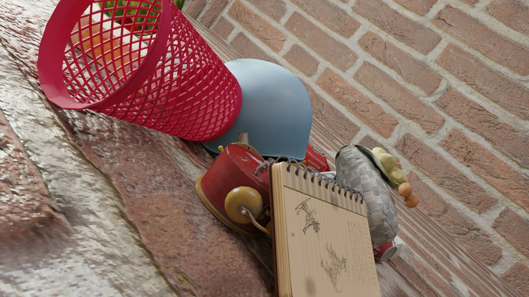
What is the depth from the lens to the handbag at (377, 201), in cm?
66.6
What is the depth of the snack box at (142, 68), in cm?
66.8
